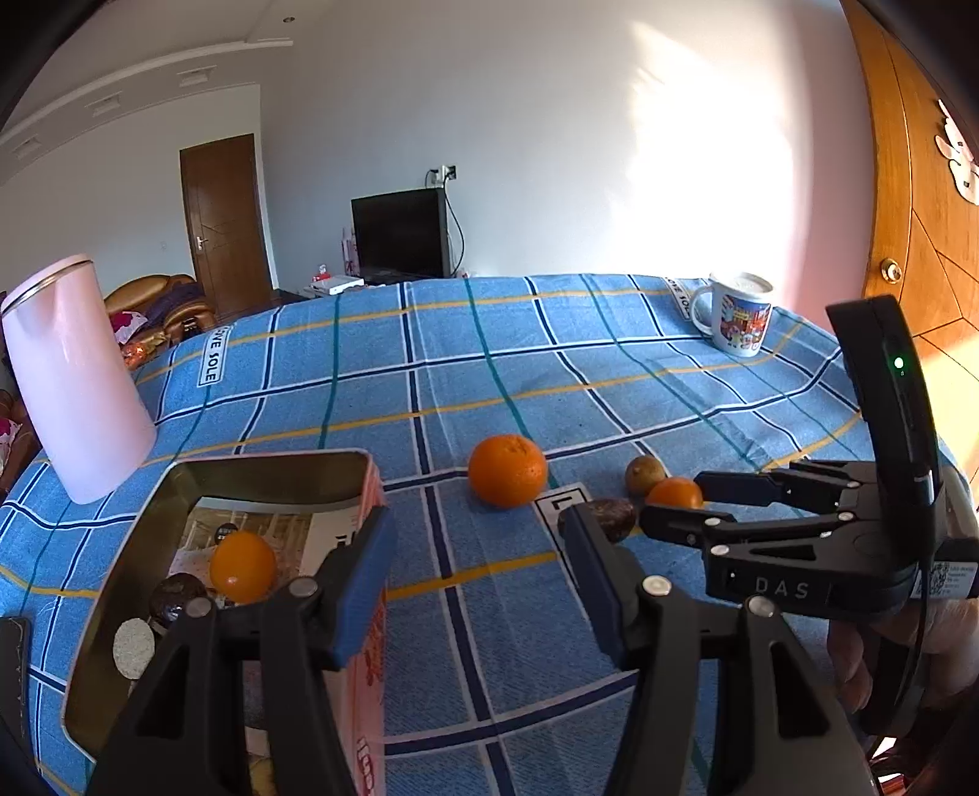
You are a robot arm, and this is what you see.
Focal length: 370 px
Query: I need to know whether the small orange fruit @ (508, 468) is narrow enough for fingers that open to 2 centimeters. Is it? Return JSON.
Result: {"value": false}
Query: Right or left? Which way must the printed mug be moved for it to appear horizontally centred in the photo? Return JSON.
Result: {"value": "left"}
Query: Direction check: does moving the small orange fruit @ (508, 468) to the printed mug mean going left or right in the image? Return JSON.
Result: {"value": "right"}
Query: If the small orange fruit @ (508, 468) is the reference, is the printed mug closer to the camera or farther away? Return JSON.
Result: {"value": "farther"}
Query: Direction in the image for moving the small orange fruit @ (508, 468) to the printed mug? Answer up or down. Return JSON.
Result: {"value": "up"}
